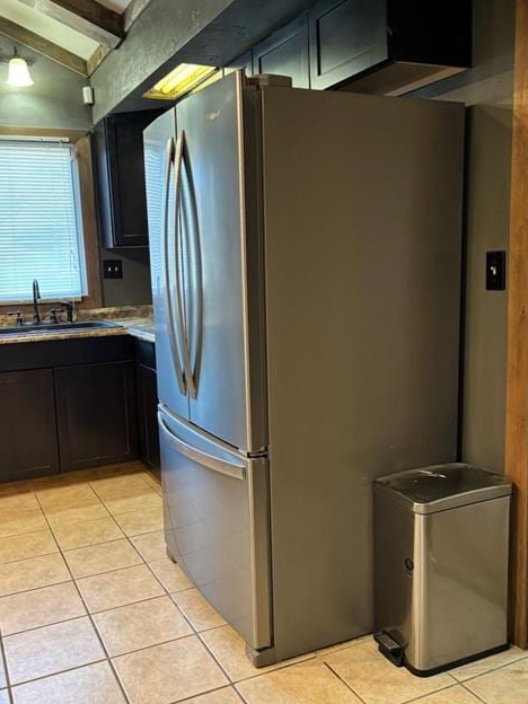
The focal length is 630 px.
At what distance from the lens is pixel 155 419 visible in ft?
11.7

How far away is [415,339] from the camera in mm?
2086

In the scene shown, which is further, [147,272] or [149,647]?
[147,272]

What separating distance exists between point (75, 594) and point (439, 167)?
2056 millimetres

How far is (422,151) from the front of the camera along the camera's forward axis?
202 centimetres

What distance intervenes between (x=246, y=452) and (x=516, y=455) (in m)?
0.84

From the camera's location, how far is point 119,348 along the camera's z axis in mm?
3769

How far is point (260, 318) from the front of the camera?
1838 millimetres

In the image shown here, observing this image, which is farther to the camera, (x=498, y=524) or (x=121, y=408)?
(x=121, y=408)

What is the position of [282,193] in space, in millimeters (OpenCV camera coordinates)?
(52, -451, 1812)

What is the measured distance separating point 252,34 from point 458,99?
909mm

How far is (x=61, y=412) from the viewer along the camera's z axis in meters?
3.66

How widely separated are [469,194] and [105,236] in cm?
274

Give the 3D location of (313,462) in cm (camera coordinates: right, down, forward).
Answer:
(15, 34, 196)

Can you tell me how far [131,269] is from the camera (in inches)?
174

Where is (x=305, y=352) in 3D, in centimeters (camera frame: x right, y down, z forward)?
(12, 0, 190)

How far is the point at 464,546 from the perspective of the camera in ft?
6.33

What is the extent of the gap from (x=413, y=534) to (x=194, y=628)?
2.83ft

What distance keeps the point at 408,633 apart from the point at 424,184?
1395mm

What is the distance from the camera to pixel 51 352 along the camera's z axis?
3.59 meters

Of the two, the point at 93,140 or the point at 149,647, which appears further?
the point at 93,140
